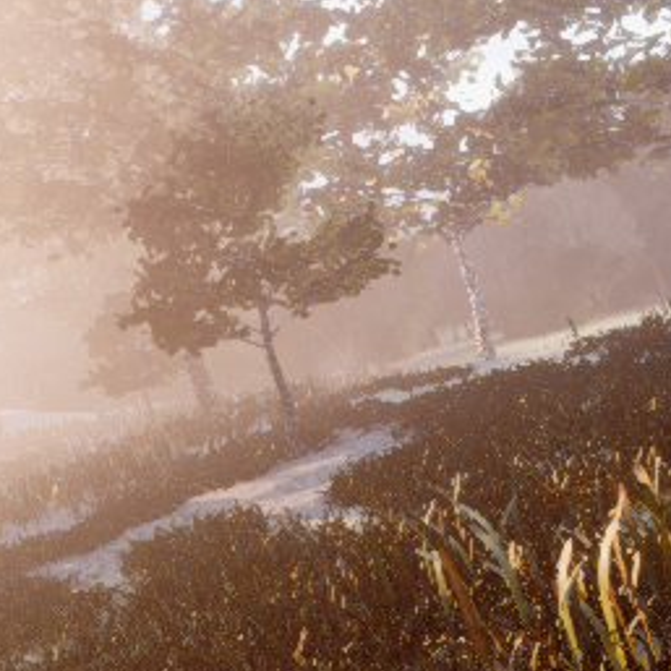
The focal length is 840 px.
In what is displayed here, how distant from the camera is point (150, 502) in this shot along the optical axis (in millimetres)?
18429

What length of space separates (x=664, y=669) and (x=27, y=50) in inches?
1543

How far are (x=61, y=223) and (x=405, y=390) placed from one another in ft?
52.3

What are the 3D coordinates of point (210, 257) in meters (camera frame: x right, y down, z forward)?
(-3.61, -2.22, 23.00)

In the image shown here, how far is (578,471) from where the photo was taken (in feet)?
39.7

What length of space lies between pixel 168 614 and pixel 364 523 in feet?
10.5

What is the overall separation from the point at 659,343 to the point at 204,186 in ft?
37.8

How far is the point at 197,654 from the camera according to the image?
27.6 feet

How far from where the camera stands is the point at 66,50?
114 feet

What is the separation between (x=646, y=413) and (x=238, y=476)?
976cm

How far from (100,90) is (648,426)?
24200 mm

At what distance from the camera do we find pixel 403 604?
28.0 feet

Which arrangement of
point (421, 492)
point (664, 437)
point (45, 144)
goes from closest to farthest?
point (664, 437) → point (421, 492) → point (45, 144)

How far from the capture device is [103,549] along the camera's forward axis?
53.5ft

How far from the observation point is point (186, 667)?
8.47 metres

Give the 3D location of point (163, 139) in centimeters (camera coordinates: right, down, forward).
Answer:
(-689, -778, 3184)

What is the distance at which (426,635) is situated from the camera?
7496mm

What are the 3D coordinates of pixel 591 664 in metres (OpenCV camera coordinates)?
(1.64, 2.21, 6.46)

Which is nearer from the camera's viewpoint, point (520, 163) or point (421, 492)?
point (421, 492)

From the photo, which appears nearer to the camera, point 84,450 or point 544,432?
point 544,432

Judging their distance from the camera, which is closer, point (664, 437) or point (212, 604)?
point (212, 604)

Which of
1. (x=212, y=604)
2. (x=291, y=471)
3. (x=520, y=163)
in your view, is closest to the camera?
(x=212, y=604)

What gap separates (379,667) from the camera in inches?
283
